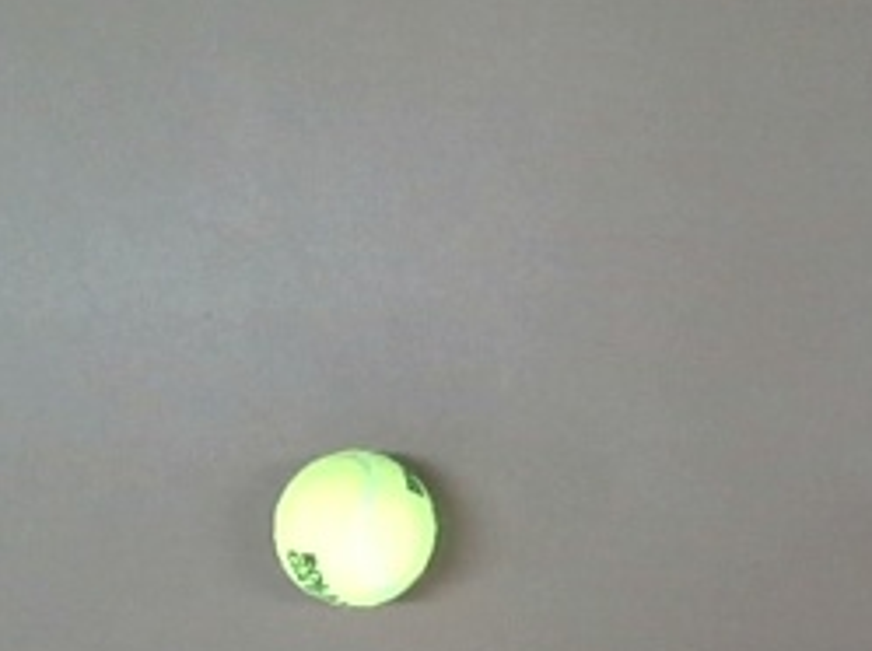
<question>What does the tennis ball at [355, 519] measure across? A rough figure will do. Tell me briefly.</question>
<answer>Best guess: 7 centimetres.</answer>
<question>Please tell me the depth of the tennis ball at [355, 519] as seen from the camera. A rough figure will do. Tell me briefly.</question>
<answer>56 centimetres from the camera.</answer>
